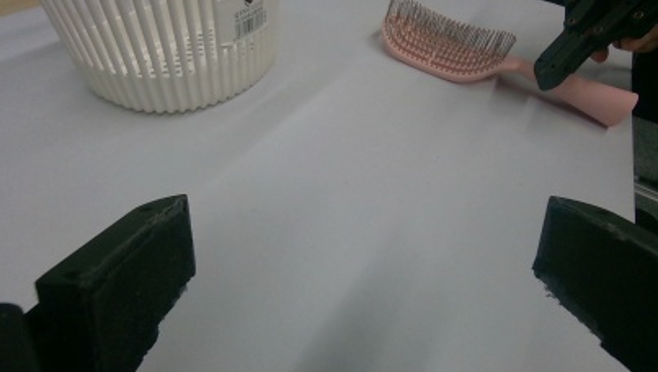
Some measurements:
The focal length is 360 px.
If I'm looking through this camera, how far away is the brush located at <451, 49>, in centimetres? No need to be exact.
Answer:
34 centimetres
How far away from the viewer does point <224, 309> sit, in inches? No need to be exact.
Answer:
7 inches
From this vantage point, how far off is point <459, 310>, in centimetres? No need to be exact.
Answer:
18 centimetres
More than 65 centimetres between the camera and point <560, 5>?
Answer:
no
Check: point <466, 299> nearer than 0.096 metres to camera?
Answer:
no
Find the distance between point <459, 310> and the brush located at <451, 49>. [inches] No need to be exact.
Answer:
10 inches
